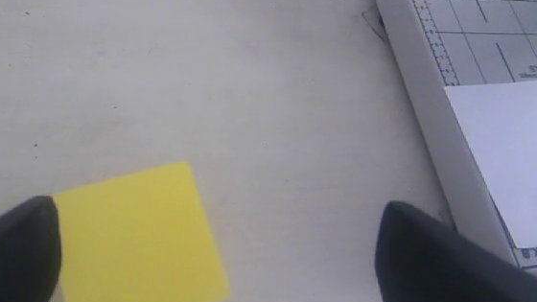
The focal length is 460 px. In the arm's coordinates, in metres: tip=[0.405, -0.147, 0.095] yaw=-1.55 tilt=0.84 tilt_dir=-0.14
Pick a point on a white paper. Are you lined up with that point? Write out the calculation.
White paper: at (495, 113)
Where the gripper would land if lowered vertically: (185, 277)
Offset right in the image ~ 0.186 m
Offset up in the image ~ 0.109 m
Image right, in the arm's axes = (cos(yaw), sin(yaw)) = (cos(-1.55), sin(-1.55)) = (0.021, -1.000)
Image up, in the arm's axes = (-sin(yaw), cos(yaw)) = (1.000, 0.021)
Move = offset right * image right + offset up * image up = 0.186 * (0.021, -1.000) + 0.109 * (1.000, 0.021) = (0.113, -0.184) m
Target = tip + move = (0.405, -0.147) + (0.113, -0.184) = (0.518, -0.331) m
Distance to move = sqrt(0.113**2 + (-0.184)**2) = 0.216 m
Lined up (within 0.02 m)? 0.216 >= 0.02, so no
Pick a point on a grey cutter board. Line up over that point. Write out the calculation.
Grey cutter board: at (458, 9)
Where the gripper would land if lowered vertically: (185, 277)
Offset right in the image ~ 0.183 m
Offset up in the image ~ 0.191 m
Image right, in the arm's axes = (cos(yaw), sin(yaw)) = (cos(-1.55), sin(-1.55)) = (0.021, -1.000)
Image up, in the arm's axes = (-sin(yaw), cos(yaw)) = (1.000, 0.021)
Move = offset right * image right + offset up * image up = 0.183 * (0.021, -1.000) + 0.191 * (1.000, 0.021) = (0.195, -0.179) m
Target = tip + move = (0.405, -0.147) + (0.195, -0.179) = (0.600, -0.326) m
Distance to move = sqrt(0.195**2 + (-0.179)**2) = 0.265 m
Lined up before the move (within 0.02 m)? 0.265 >= 0.02, so no
